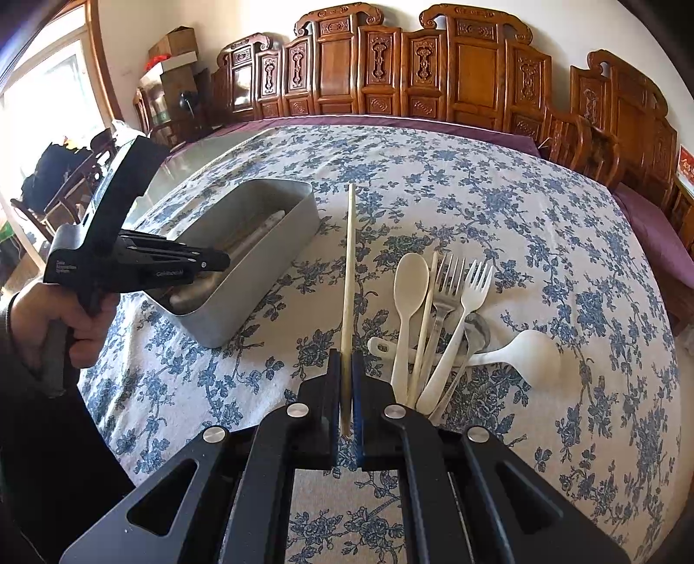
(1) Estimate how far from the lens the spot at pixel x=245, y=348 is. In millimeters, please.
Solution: 225 millimeters.
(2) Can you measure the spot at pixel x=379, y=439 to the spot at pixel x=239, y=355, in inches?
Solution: 7 inches.
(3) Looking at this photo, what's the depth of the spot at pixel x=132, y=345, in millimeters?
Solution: 235 millimeters.
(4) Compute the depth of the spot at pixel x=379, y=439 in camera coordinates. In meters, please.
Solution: 0.07 meters.
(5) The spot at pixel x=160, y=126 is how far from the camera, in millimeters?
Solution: 1202 millimeters.
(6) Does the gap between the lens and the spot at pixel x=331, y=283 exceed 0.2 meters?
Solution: Yes.
